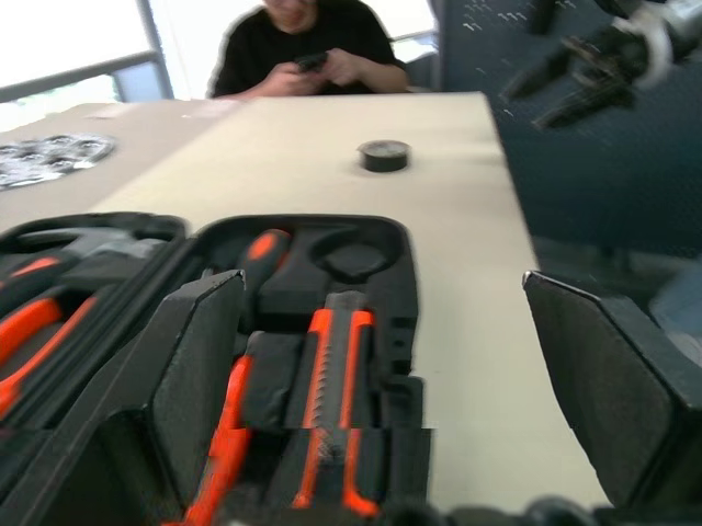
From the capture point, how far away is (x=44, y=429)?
0.158m

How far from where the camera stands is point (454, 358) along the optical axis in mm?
212

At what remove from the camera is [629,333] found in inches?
2.66

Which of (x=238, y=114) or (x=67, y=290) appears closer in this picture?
(x=67, y=290)

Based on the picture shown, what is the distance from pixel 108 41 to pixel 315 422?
4.102 ft

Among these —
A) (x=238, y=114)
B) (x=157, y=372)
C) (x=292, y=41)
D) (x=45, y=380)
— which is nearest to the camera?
(x=157, y=372)

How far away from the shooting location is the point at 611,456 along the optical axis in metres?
0.070

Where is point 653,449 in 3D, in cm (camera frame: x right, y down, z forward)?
(4.4, 2.7, 6.1)

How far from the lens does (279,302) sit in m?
0.222

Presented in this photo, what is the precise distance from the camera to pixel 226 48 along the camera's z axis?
1.068 meters

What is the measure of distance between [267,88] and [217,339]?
3.240 ft

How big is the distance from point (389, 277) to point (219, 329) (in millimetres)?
153

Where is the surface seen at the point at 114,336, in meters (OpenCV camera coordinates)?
(-0.105, 0.033, 0.194)

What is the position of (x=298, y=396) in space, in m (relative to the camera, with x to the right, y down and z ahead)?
(-0.019, 0.050, 0.164)

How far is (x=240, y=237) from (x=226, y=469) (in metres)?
0.165

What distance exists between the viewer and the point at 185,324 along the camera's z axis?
2.80 inches

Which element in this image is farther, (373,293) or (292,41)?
(292,41)

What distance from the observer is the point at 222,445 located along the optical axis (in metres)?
0.149

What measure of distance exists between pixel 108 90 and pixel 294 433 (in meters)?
1.333

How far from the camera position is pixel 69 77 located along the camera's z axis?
3.165 feet

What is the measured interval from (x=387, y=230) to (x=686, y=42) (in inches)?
10.88

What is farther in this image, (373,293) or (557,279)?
(373,293)

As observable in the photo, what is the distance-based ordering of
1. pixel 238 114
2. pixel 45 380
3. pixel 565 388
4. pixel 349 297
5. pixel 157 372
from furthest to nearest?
pixel 238 114 > pixel 349 297 > pixel 45 380 > pixel 565 388 > pixel 157 372
